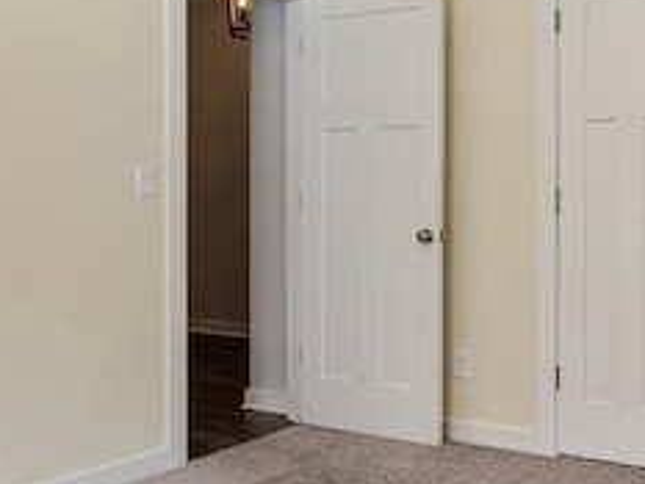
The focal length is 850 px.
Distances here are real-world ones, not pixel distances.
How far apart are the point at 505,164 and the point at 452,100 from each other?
1.25 feet

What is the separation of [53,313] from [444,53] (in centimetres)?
186

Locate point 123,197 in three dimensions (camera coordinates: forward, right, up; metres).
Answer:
(3.23, -0.71, 0.17)

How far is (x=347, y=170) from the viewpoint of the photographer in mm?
3868

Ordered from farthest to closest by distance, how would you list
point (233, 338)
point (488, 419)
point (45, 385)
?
point (233, 338) > point (488, 419) > point (45, 385)

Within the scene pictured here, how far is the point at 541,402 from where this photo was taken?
11.3 ft

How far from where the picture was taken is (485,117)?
3.57 m

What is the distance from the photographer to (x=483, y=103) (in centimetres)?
357

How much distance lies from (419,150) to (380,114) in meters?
0.26

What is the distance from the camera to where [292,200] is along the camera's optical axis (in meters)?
4.06

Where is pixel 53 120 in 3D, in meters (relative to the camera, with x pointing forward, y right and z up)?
(3.00, -0.89, 0.42)

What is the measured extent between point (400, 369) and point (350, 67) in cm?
137

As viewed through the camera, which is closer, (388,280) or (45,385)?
(45,385)

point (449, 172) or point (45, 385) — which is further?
point (449, 172)

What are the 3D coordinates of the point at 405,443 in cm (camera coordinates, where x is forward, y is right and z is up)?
(366, 37, -86)

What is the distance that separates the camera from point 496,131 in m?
3.54

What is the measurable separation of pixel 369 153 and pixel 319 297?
714mm

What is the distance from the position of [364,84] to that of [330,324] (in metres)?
1.11

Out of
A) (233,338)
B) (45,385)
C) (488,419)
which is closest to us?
(45,385)

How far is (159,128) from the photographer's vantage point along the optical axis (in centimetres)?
333

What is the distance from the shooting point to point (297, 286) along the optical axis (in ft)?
13.4

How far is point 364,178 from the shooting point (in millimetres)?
3811
